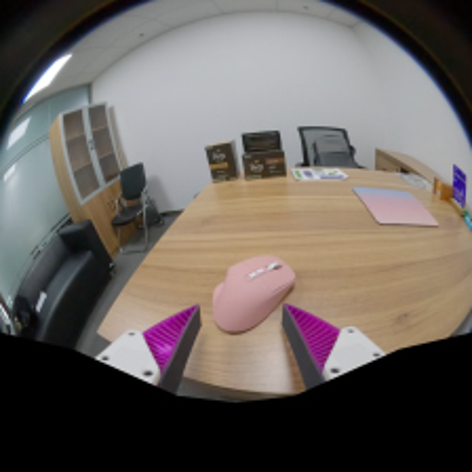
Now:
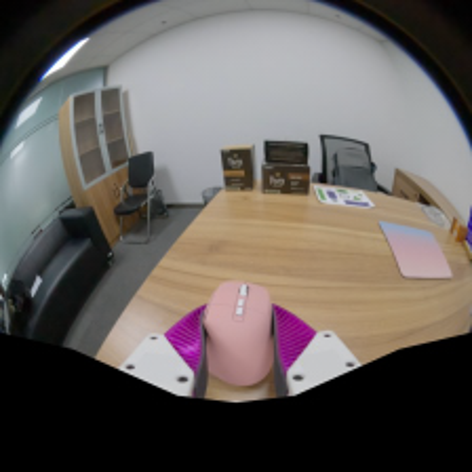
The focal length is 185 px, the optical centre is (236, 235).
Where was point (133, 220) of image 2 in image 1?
[130, 231]
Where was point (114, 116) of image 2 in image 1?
[103, 132]
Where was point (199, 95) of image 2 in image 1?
[181, 105]
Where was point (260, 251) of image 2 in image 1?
[244, 218]
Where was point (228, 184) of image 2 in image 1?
[215, 177]
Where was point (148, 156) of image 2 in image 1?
[139, 168]
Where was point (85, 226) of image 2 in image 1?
[85, 238]
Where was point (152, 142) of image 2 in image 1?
[141, 153]
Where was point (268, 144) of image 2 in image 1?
[245, 136]
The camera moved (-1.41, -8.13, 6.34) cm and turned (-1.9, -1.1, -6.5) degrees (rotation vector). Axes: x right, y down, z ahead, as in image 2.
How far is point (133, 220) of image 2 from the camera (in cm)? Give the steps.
In image 1: (130, 231)
Lens distortion: too large to triangulate
Depth ≈ 209.8 cm
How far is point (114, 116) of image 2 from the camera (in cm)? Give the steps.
In image 1: (103, 132)
Lens distortion: too large to triangulate
Depth ≈ 143.5 cm
